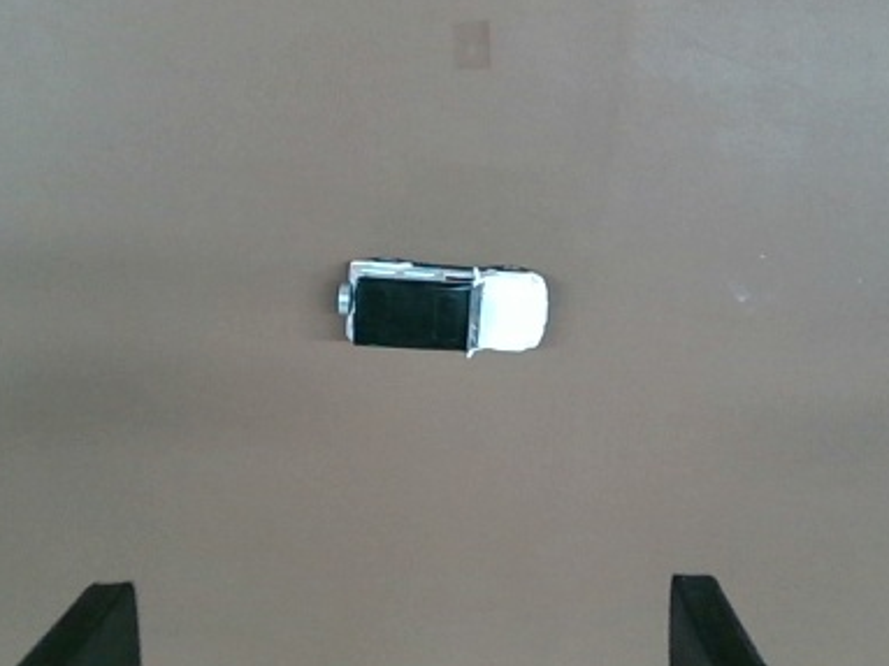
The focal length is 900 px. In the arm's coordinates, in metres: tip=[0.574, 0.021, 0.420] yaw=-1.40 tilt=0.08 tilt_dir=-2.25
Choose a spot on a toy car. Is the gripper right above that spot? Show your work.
Toy car: pixel (416, 305)
Where the gripper would land: (418, 256)
Gap right in the picture ≈ -0.001 m
Gap up in the picture ≈ -0.024 m
Picture right, in the arm's axes = (cos(yaw), sin(yaw)) = (cos(-1.40), sin(-1.40)) = (0.170, -0.985)
Picture up, in the arm's axes = (-sin(yaw), cos(yaw)) = (0.985, 0.170)
Move = gap right * picture right + gap up * picture up = -0.001 * (0.170, -0.985) + (-0.024) * (0.985, 0.170) = (-0.024, -0.003) m
Goal = tip + move = (0.574, 0.021) + (-0.024, -0.003) = (0.550, 0.018) m
Distance to move = sqrt((-0.024)^2 + (-0.003)^2) = 0.024 m
Lined up (within 0.02 m)? 0.024 >= 0.02, so no
